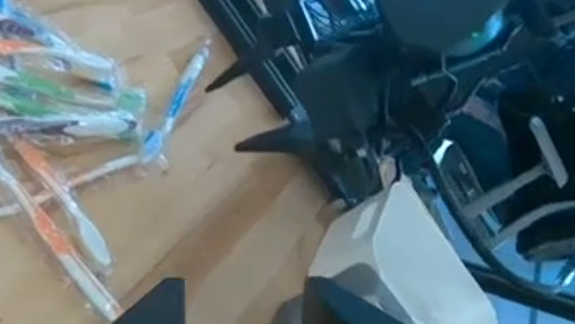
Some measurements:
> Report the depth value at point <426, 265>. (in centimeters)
60.5
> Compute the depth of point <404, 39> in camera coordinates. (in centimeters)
30.9
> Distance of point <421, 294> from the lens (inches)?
24.3
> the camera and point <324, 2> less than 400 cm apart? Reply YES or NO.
YES
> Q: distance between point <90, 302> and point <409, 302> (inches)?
15.5
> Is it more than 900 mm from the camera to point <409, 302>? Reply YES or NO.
NO
